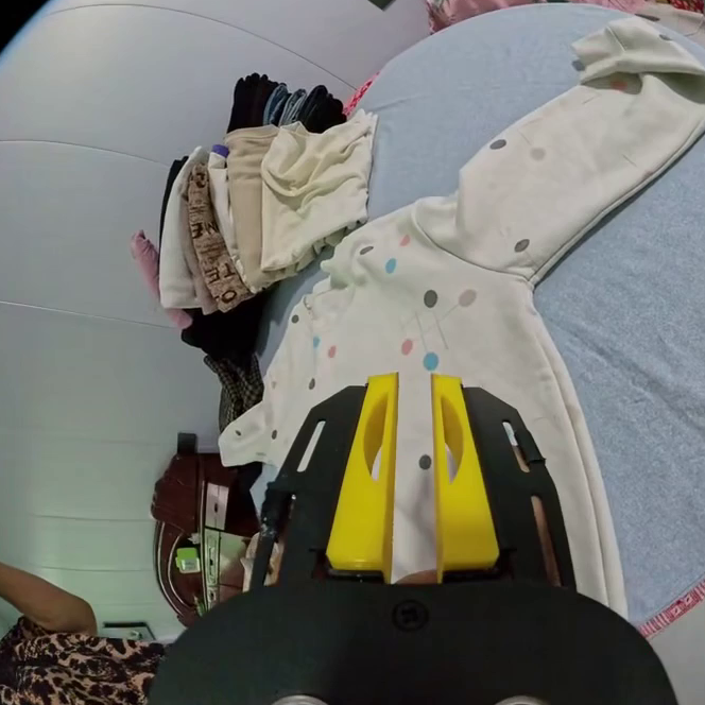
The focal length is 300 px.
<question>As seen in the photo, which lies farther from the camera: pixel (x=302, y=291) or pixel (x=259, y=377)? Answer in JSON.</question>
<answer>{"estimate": "pixel (x=259, y=377)"}</answer>
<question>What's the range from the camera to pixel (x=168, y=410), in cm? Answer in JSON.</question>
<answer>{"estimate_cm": 131.1}</answer>
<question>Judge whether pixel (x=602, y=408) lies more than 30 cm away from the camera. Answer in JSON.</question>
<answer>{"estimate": false}</answer>
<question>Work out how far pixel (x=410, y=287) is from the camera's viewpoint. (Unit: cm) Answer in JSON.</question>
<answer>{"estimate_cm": 35.5}</answer>
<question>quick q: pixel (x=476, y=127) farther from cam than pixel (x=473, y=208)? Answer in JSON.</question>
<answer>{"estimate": true}</answer>
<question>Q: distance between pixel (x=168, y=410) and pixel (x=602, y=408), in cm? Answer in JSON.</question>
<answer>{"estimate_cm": 159.6}</answer>
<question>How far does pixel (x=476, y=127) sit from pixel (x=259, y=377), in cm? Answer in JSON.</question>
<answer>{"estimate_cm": 74.7}</answer>
